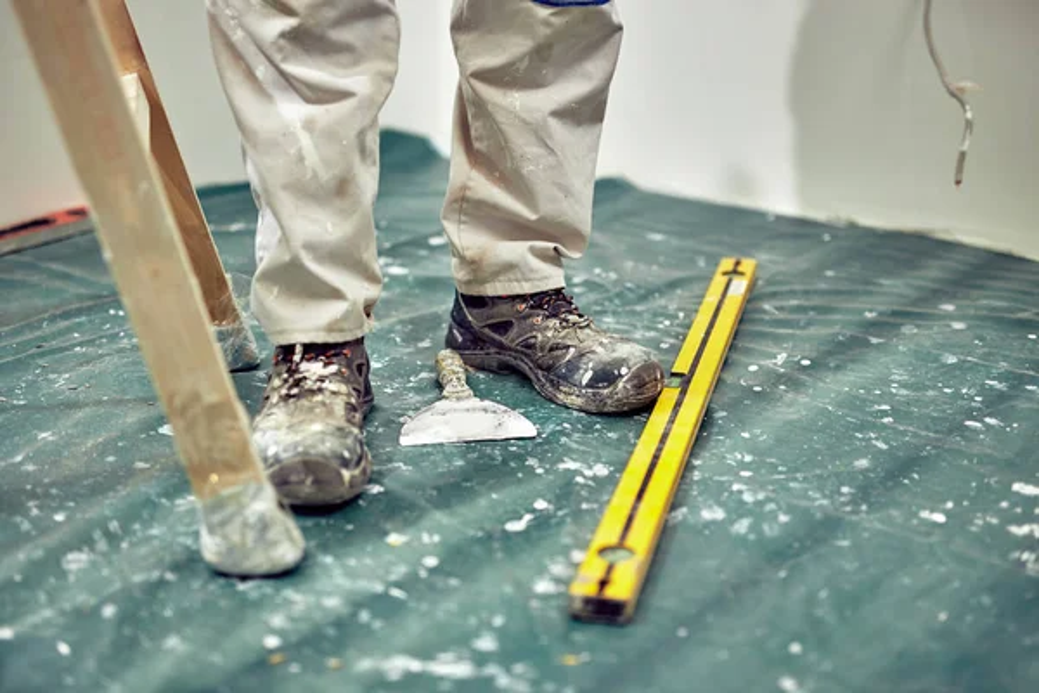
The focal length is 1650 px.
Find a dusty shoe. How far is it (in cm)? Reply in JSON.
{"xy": [554, 350], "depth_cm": 203.4}
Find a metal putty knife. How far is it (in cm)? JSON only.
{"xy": [463, 413], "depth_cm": 195.3}
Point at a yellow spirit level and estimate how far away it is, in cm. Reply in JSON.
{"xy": [660, 456], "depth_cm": 183.2}
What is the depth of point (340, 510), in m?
1.768
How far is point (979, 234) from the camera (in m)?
2.670
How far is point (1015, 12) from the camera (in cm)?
252.5
